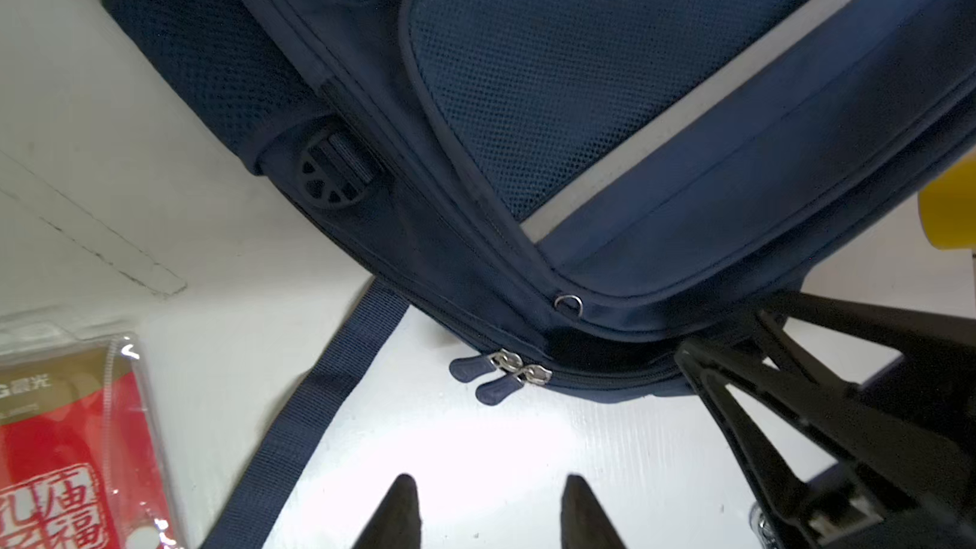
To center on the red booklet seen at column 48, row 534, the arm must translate left.
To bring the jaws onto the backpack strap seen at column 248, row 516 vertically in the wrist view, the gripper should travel 3.8 inches down.
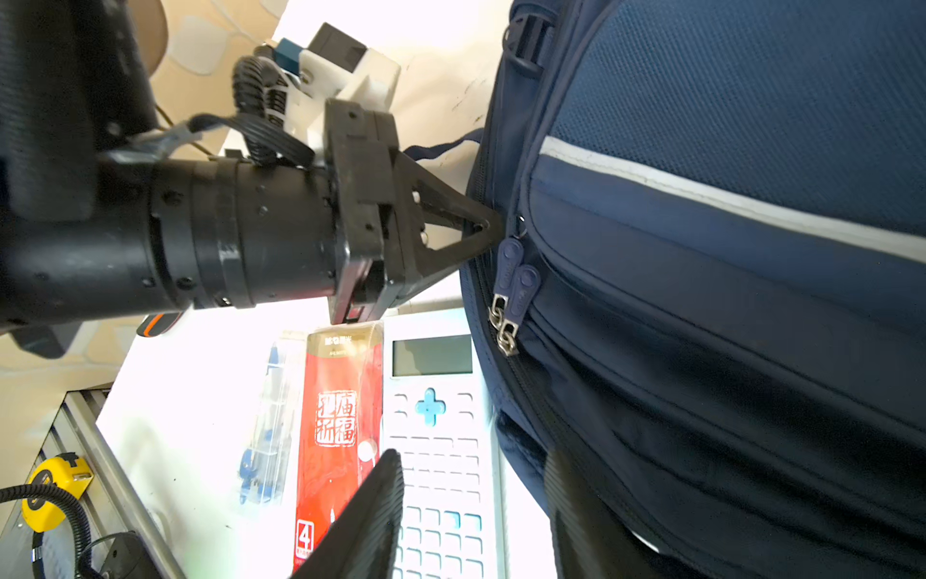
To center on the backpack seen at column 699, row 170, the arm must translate right.
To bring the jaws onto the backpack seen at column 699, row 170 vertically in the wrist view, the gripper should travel 2.7 inches up.
